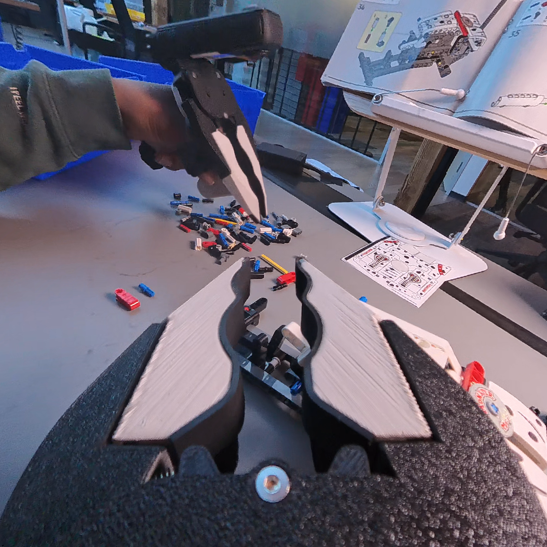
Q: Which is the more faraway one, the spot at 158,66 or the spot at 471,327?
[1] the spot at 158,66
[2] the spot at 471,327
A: [1] the spot at 158,66
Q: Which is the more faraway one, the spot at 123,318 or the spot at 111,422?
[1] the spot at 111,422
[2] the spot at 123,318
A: [2] the spot at 123,318
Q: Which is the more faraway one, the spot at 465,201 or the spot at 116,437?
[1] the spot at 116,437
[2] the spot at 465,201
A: [2] the spot at 465,201
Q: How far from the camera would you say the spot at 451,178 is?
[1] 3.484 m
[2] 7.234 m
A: [1] 3.484 m
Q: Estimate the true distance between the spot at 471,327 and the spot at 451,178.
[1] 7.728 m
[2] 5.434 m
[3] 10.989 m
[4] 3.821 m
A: [4] 3.821 m
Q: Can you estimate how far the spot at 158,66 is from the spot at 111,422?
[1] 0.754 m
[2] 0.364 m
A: [1] 0.754 m
